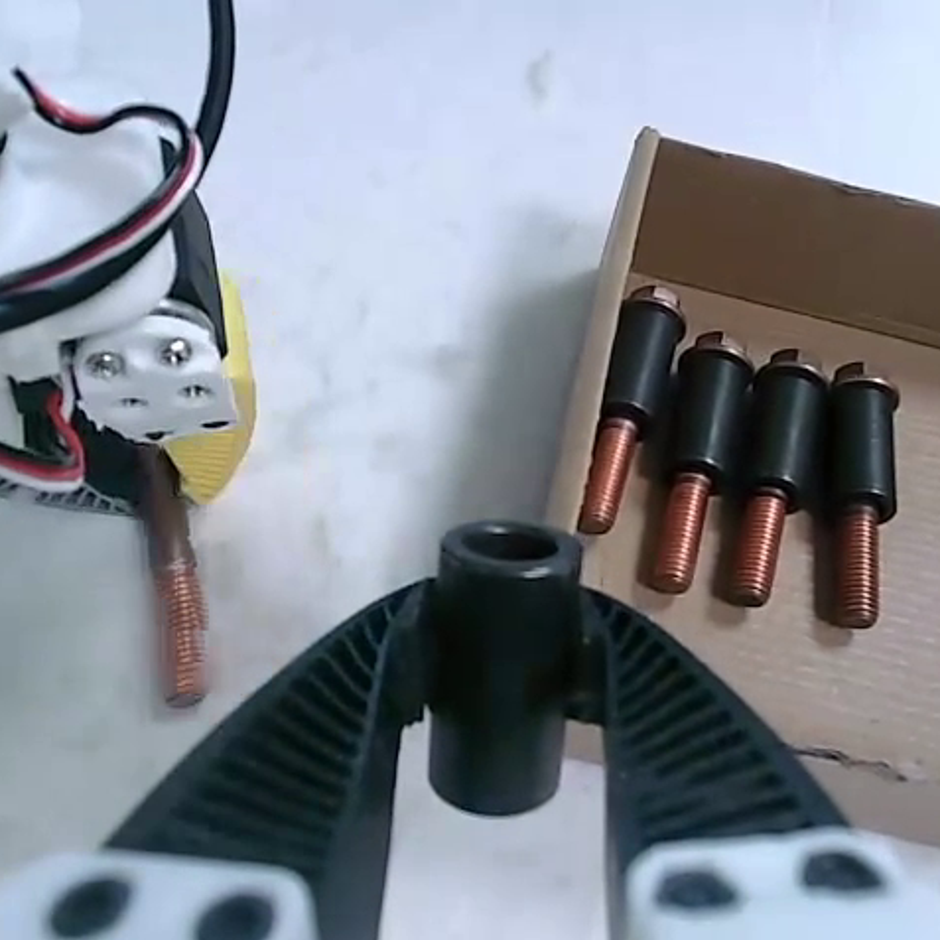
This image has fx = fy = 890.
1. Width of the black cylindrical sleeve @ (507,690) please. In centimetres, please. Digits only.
2.0
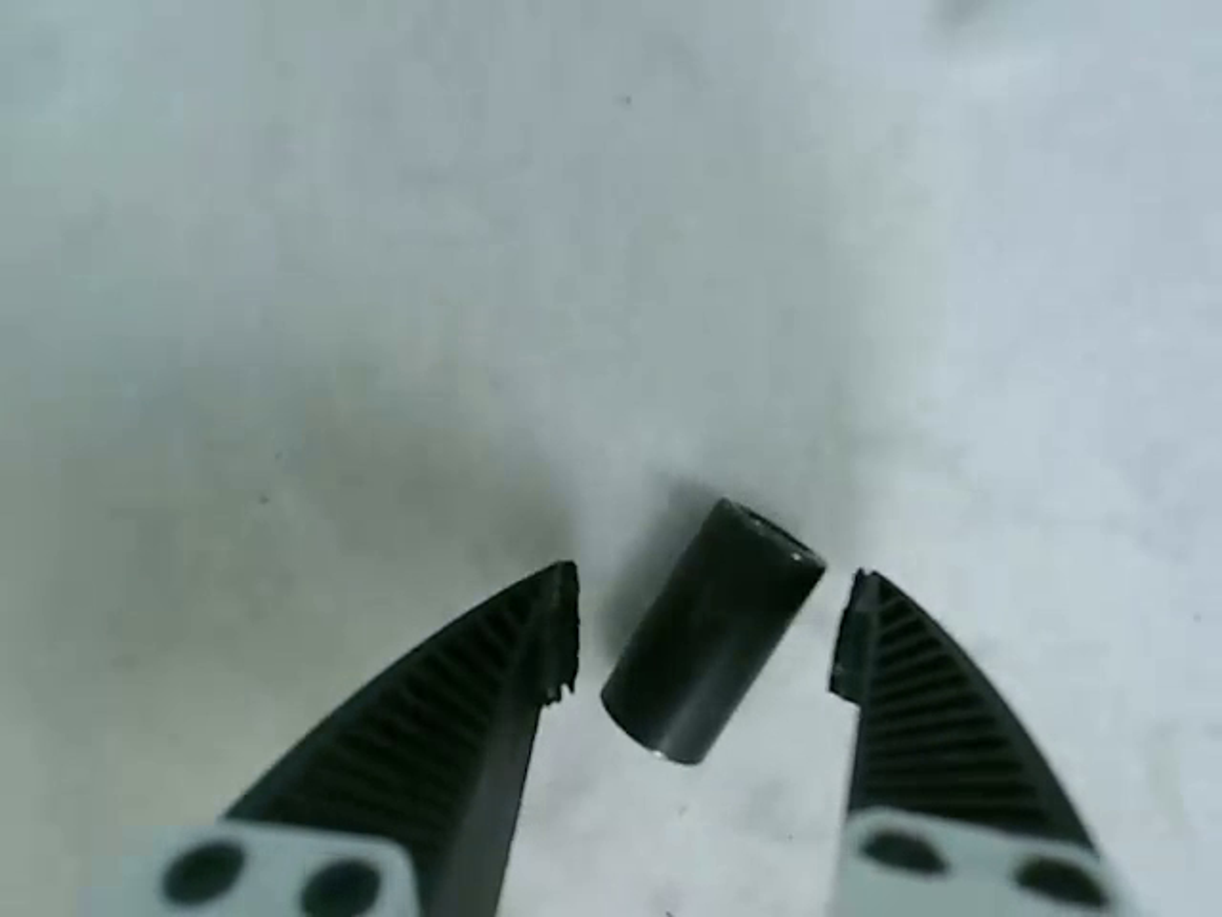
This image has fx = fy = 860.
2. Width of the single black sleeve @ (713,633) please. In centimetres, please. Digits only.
1.8
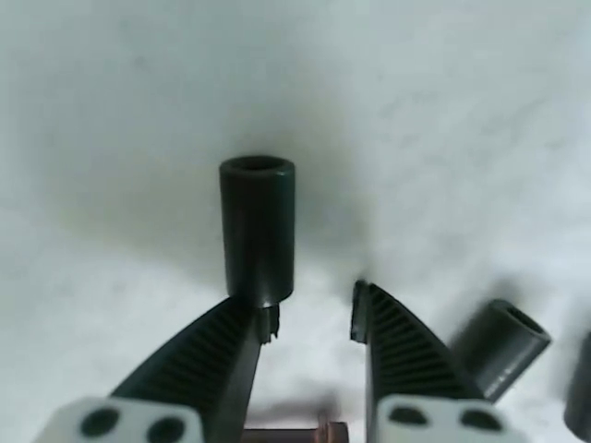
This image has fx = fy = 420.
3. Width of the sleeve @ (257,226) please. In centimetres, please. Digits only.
1.8
